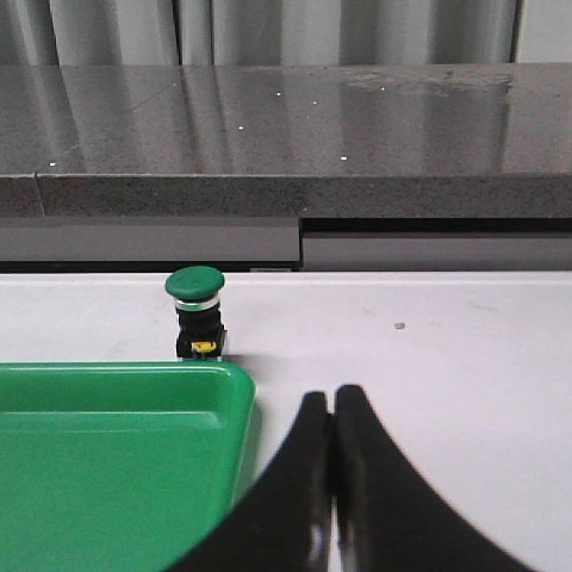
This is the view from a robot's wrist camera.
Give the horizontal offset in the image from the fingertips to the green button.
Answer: left 91 mm
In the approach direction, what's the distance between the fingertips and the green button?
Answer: roughly 258 mm
